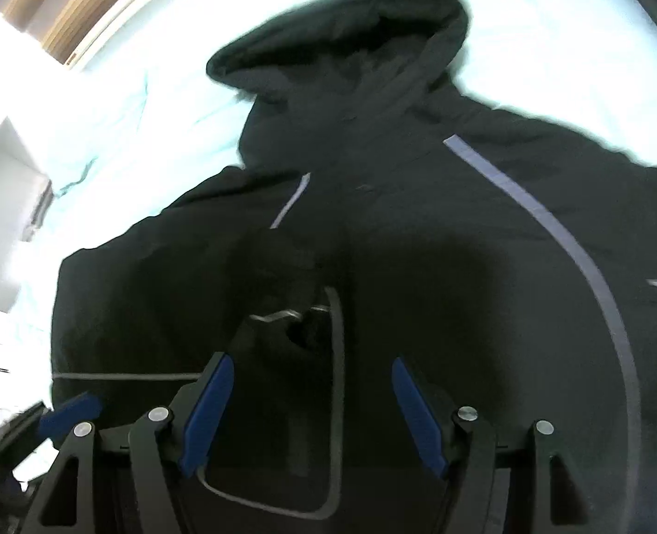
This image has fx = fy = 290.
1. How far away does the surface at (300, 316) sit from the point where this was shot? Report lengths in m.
I'd estimate 0.173 m.
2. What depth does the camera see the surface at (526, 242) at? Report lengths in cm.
The surface at (526, 242) sits about 13.8 cm away.
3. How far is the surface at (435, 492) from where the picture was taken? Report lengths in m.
Its depth is about 0.114 m.
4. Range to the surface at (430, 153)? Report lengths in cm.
That's 18.2 cm.
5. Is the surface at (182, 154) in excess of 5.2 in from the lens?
yes
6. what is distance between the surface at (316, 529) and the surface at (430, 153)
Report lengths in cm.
It comes to 26.2 cm.
